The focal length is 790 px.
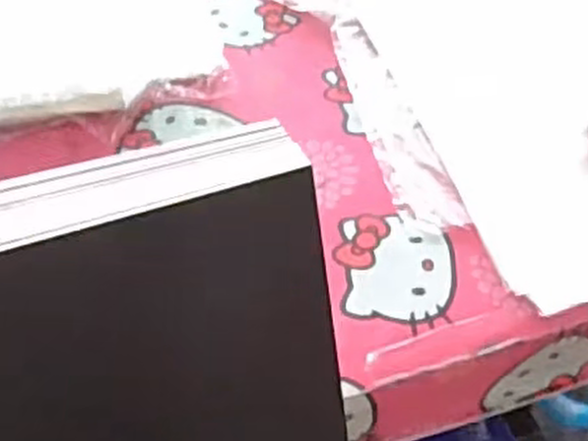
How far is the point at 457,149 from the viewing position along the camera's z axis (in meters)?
0.550

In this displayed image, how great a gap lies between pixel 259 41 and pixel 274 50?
0.056ft

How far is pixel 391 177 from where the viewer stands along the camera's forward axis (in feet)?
1.764

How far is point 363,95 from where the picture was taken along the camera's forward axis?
58.4 cm

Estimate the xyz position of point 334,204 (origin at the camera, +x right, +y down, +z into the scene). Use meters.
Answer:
(0.027, -0.012, 0.523)

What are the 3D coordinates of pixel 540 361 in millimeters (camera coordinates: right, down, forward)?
(148, 83, 489)

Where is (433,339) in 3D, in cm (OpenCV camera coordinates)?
(8.0, 6.6, 46.6)

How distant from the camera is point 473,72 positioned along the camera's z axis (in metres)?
0.588

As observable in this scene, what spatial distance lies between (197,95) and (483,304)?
0.829 ft

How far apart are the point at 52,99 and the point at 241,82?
13.8 cm

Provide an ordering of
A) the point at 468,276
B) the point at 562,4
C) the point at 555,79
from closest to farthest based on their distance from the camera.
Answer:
the point at 468,276 → the point at 555,79 → the point at 562,4

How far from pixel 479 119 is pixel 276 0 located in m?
0.212

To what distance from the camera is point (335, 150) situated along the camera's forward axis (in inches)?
21.72

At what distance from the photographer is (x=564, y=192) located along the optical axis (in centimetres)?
51.1

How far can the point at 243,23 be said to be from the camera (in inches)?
25.12

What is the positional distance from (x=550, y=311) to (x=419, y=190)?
0.114 m

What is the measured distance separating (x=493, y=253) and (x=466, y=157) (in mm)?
78

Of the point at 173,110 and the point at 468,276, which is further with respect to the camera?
the point at 173,110

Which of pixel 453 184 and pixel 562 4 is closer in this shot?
pixel 453 184

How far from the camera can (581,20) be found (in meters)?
0.616

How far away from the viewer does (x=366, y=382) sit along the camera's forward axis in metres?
0.451

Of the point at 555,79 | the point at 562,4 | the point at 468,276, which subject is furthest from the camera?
the point at 562,4
